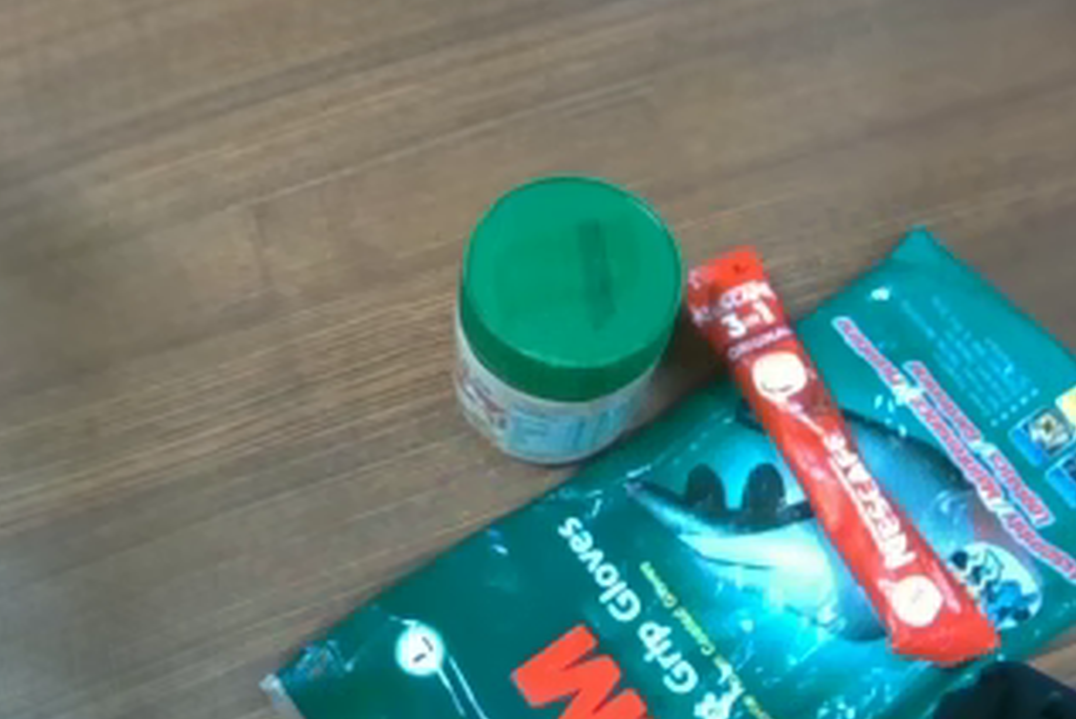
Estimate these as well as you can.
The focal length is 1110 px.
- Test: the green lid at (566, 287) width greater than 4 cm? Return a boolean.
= true
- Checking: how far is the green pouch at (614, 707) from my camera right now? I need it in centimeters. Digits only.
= 33.5
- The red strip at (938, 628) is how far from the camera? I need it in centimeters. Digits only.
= 34.2
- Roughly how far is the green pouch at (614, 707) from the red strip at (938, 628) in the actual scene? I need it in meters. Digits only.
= 0.105
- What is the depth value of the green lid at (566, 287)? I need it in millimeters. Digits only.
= 324
